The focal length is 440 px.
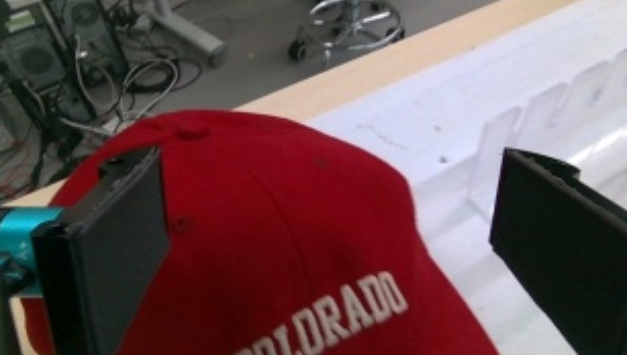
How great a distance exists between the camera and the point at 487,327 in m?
0.248

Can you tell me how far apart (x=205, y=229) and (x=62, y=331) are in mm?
103

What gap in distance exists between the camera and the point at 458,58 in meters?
0.413

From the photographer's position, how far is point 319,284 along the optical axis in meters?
0.181

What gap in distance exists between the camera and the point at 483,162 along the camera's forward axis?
0.283m

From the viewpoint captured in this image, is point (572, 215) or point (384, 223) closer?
point (572, 215)

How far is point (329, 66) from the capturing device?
1467 mm

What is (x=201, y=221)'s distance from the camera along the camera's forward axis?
6.66 inches

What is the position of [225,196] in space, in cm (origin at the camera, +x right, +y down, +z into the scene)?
(-3.5, 0.8, 17.6)

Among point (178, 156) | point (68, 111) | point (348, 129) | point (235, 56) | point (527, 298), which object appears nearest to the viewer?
point (178, 156)

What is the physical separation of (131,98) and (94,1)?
32.6 centimetres

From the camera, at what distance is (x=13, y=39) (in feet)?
3.603

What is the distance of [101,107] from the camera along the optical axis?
4.484 ft

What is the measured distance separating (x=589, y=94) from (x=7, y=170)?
1.459 m

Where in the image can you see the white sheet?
(487, 111)

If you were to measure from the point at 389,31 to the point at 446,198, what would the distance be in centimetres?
135.8

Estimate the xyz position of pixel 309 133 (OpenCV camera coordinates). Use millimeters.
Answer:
(-2, -23, 231)

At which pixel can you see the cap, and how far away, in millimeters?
(293,243), 177 millimeters

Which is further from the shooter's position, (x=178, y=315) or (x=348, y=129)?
(x=348, y=129)
